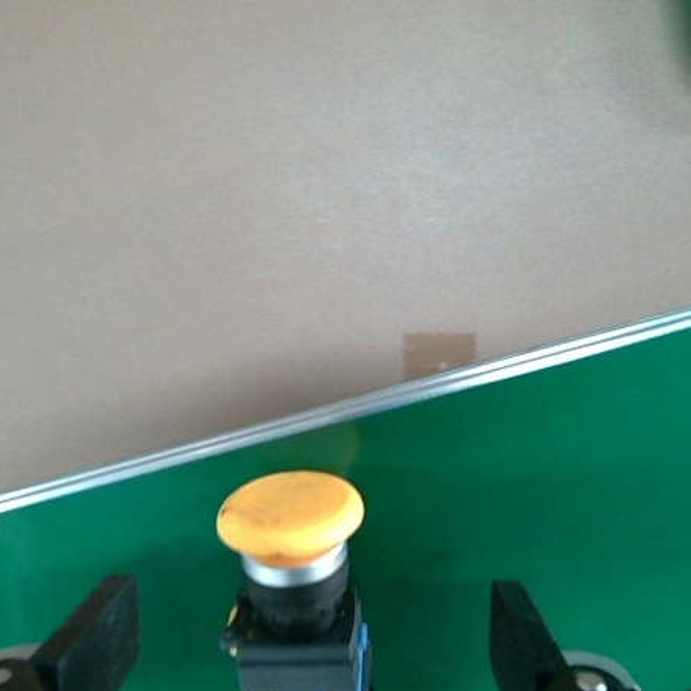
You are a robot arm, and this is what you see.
Does a 90 mm opening suffice to grasp the yellow-orange cap across its width? Return a boolean. True
Where along the depth axis is the green tray at 651,470, counting from the camera in mm? 175 mm
Let me know the depth of the yellow-orange cap. Answer in mm. 154 mm
